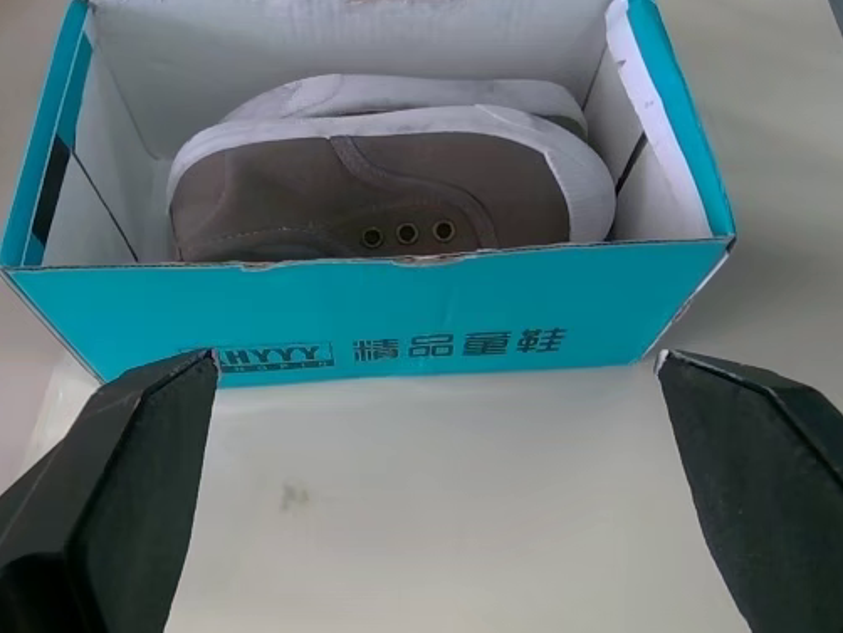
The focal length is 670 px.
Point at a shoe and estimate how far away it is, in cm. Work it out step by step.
Location: (437, 180)
Edge pixels: (168, 199), (607, 169)
Size in the image = sqrt((607 - 168)^2 + (199 - 169)^2) = 440 px
Physical size ≈ 14.4 cm
Depth = focal length * physical size / size in the image = 670 * 14.4 / 440 = 21.9 cm
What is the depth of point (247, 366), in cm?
21.8
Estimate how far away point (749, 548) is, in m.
0.079
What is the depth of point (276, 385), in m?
0.233
